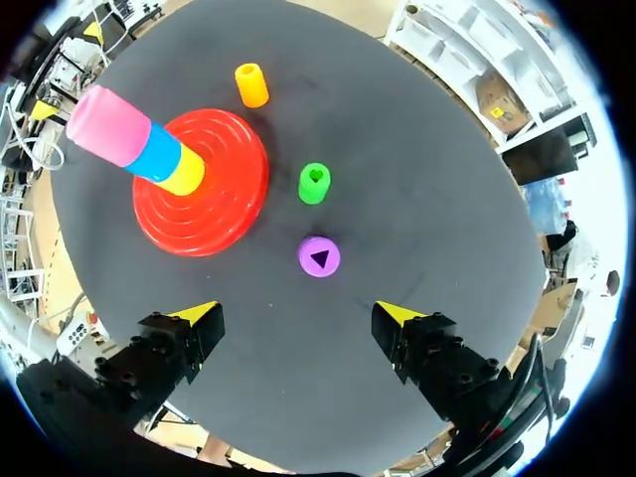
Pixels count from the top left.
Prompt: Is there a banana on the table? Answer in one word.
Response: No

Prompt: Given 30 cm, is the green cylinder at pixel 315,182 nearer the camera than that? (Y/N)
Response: Y

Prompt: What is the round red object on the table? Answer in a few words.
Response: A round plate or disc

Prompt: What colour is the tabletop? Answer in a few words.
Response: Dark grey

